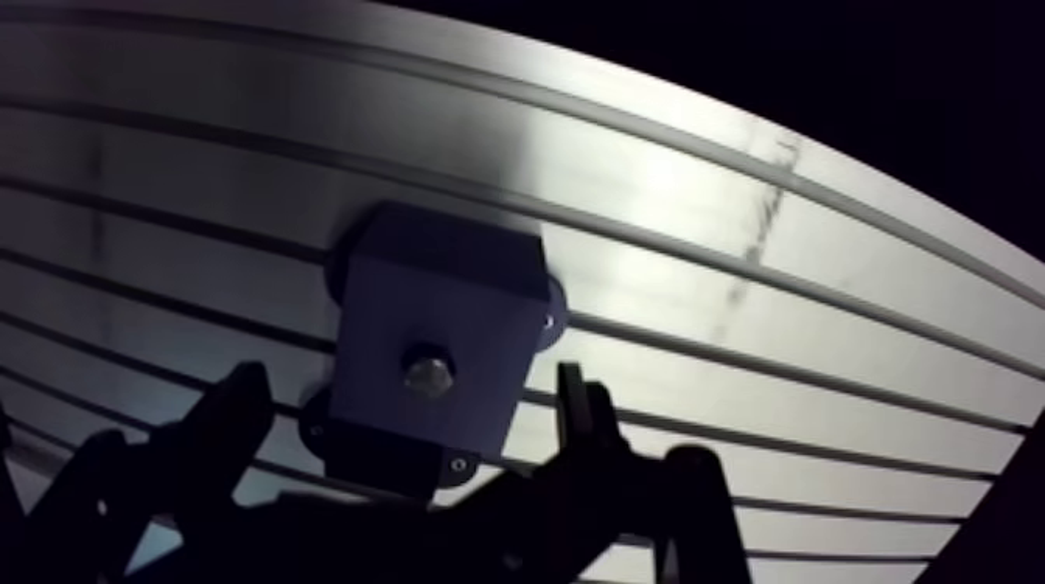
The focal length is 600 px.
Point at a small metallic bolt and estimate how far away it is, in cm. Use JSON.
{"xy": [429, 376], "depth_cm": 21.9}
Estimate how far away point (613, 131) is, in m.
0.26
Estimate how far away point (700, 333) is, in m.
0.30
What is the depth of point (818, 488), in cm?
35.6
